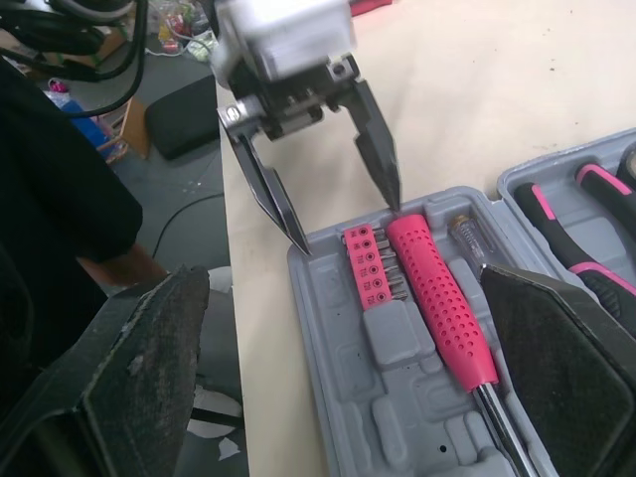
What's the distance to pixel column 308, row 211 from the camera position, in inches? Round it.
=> 11 in
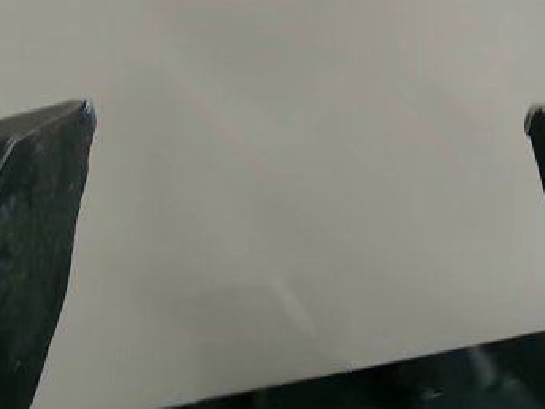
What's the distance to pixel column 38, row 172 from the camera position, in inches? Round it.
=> 3 in
